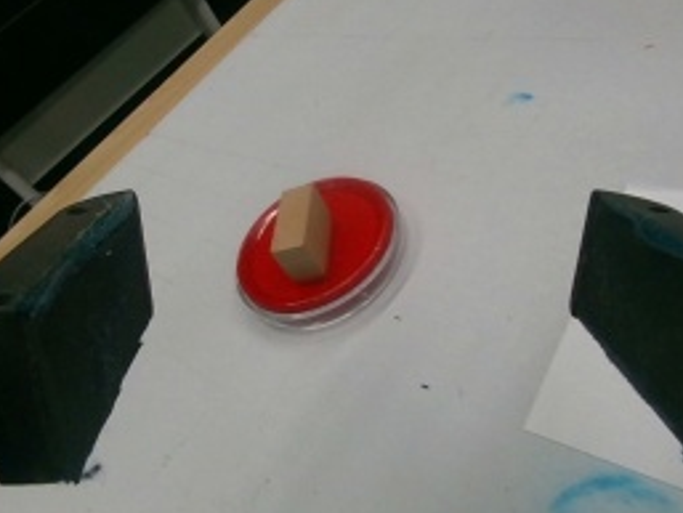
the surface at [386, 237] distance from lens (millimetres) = 240
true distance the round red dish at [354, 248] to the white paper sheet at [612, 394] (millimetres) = 112
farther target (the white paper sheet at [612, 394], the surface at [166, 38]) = surface at [166, 38]
